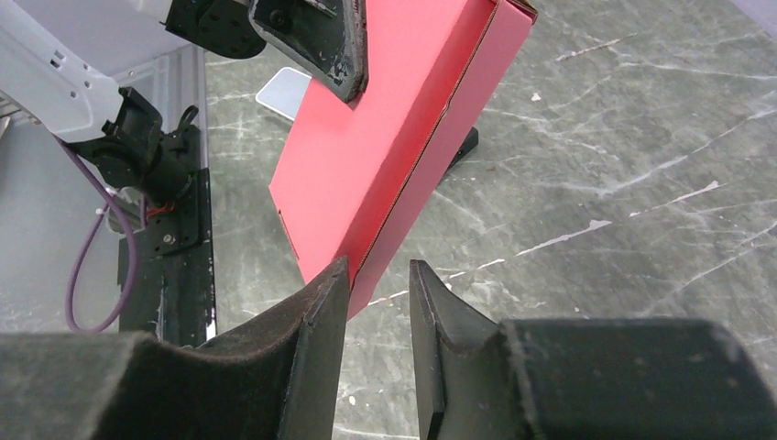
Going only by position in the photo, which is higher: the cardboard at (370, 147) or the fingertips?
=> The cardboard at (370, 147).
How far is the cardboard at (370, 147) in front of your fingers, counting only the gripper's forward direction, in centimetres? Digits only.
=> 2.4
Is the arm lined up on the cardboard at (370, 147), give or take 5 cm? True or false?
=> True.
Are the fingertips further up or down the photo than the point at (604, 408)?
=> Up.
